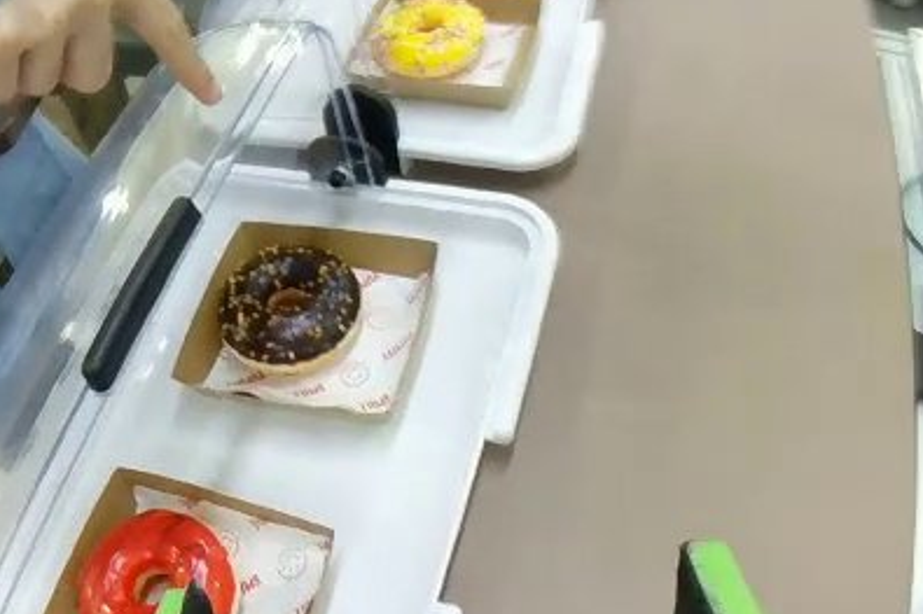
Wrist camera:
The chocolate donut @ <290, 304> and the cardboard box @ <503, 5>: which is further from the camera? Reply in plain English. The cardboard box is the farther one.
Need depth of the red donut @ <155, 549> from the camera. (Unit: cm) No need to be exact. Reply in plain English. Roughly 44 centimetres.
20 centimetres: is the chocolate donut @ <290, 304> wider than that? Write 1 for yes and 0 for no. 0
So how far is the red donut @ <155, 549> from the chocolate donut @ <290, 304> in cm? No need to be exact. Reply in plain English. 18 centimetres
